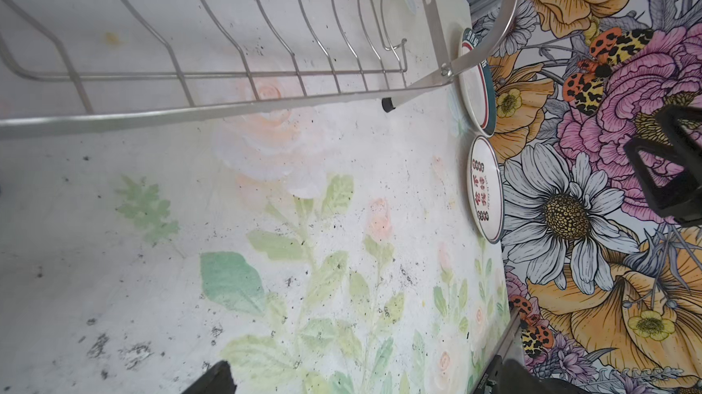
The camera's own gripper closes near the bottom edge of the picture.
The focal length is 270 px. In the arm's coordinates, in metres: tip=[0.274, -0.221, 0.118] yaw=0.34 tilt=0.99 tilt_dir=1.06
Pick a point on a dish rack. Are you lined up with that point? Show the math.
Dish rack: at (367, 80)
Where the gripper would land if lowered straight down: (231, 326)
Gap right in the image: about 0.136 m
Gap up in the image: about 0.223 m
Image right, in the arm's axes = (cos(yaw), sin(yaw)) = (cos(0.34), sin(0.34)) = (0.943, 0.333)
Image up, in the arm's axes = (-sin(yaw), cos(yaw)) = (-0.333, 0.943)
Move = gap right * image right + gap up * image up = 0.136 * (0.943, 0.333) + 0.223 * (-0.333, 0.943) = (0.054, 0.256) m
New position = tip + move = (0.274, -0.221) + (0.054, 0.256) = (0.328, 0.035) m
Distance to move = sqrt(0.054^2 + 0.256^2) = 0.262 m
Lined up (within 0.02 m)? 0.262 >= 0.02, so no
